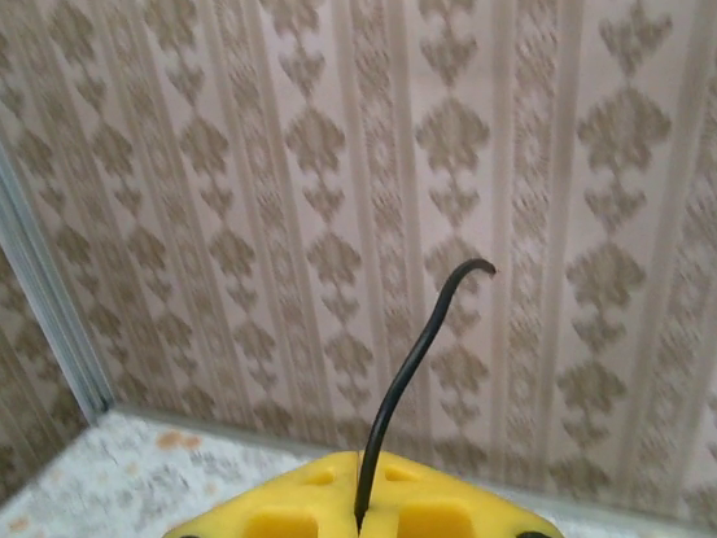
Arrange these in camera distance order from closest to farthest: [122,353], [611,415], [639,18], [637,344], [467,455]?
[639,18] → [637,344] → [611,415] → [467,455] → [122,353]

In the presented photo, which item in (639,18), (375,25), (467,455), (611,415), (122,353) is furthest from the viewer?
(122,353)

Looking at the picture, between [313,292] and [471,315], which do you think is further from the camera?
[313,292]

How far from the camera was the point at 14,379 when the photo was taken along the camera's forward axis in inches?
29.91

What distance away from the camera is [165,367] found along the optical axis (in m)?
0.800

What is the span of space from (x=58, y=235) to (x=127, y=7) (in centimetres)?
36.9

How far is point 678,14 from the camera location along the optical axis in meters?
0.377

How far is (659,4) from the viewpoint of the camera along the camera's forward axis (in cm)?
37.8

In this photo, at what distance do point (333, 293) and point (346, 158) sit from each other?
0.167 m

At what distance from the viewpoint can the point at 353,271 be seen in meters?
0.583

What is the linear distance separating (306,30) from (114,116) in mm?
276

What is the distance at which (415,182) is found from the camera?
0.507 m

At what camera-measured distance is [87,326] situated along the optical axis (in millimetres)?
826

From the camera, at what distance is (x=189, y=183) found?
23.98 inches

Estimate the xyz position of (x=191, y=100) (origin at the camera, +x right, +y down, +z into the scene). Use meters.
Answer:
(-0.184, -0.185, 0.556)

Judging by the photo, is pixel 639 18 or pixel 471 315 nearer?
pixel 639 18

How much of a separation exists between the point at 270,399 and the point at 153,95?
0.437 metres

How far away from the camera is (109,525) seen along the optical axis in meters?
0.637

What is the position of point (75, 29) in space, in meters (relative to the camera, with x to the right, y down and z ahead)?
(-0.317, -0.269, 0.565)

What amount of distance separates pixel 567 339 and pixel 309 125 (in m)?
0.345

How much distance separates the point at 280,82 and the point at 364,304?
0.259 metres

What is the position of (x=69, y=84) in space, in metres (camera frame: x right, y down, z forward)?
(-0.348, -0.222, 0.605)

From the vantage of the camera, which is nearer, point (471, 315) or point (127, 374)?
point (471, 315)
